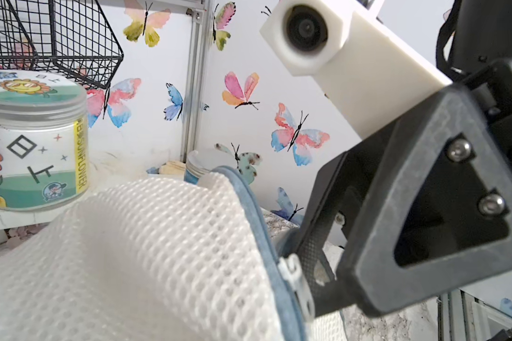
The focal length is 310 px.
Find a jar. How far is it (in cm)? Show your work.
Position in the image: (21, 110)
Edge pixels: (18, 70), (22, 210)
Span in the image = sqrt((22 - 18)^2 + (210 - 70)^2) = 140 px
Actual span ≈ 11.0 cm
Depth = focal length * actual span / span in the image = 310 * 11.0 / 140 = 24.4 cm
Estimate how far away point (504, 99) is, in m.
0.11
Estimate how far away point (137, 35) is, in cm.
64.2
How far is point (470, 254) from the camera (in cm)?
9.3
